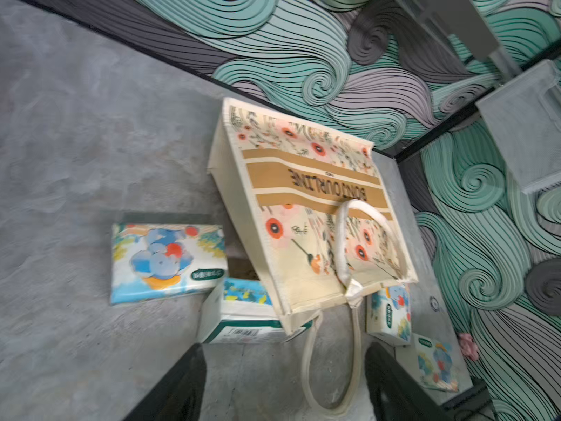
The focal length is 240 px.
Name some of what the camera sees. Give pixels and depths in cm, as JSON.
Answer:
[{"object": "floral pack", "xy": [168, 262], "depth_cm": 30.6}, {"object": "canvas bag", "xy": [317, 189], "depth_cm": 39.0}, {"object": "green-and-white pack", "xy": [241, 320], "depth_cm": 29.5}]

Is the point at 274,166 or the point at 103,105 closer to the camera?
the point at 274,166

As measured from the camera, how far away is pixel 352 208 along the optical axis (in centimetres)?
42.0

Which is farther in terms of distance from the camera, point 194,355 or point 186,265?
point 186,265

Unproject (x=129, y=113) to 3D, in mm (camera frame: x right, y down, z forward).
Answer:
(-260, -156, 417)

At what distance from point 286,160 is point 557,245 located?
74.5cm

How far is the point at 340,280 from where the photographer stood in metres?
0.295

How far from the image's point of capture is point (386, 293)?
0.502 metres

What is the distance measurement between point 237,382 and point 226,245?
0.195 m

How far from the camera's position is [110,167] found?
36.8 centimetres

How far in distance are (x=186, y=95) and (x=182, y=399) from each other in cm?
53.0

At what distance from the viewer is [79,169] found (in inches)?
13.64

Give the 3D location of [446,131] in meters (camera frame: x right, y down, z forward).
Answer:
(0.588, -0.259, 0.821)

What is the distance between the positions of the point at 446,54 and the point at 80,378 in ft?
3.067

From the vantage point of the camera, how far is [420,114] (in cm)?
78.8

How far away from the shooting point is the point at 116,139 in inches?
15.29

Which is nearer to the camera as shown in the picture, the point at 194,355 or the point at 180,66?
the point at 194,355

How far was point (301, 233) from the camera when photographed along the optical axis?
11.91 inches
